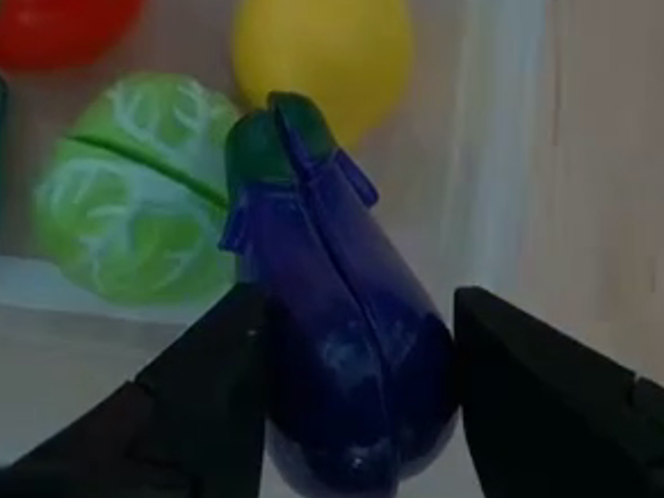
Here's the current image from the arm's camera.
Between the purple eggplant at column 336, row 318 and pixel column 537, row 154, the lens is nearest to the purple eggplant at column 336, row 318.
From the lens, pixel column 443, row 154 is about 202 mm away.
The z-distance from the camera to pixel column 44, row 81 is 184 mm.
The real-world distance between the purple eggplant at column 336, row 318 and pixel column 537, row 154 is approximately 129 mm.
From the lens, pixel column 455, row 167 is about 202 mm away.
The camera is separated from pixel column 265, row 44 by 156 mm.
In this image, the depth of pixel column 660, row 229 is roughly 210 mm.
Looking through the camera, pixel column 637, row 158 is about 210 mm away.
